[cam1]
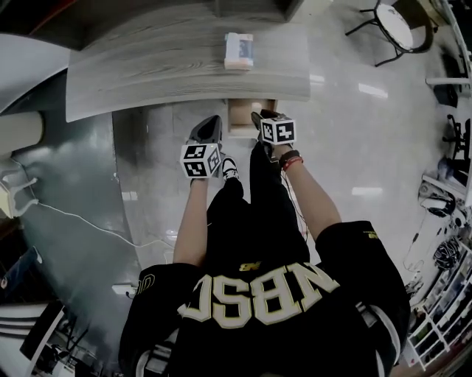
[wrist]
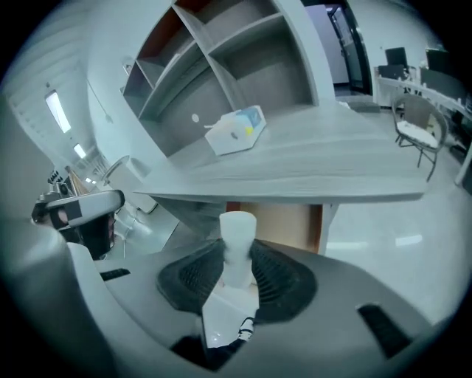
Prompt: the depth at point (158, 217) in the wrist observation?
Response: 41.3 in

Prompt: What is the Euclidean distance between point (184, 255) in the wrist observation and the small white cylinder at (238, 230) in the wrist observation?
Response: 2.0 in

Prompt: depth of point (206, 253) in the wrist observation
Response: 3.2 in

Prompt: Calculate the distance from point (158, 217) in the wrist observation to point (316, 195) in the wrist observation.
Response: 54.2 in

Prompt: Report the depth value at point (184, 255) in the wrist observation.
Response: 2.7 in

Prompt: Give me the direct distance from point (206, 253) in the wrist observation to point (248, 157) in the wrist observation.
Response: 5.5 in

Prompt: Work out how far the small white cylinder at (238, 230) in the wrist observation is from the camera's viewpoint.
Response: 4.0 in

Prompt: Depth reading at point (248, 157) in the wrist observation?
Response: 6.7 in

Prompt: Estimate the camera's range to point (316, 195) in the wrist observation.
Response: 3.2 in

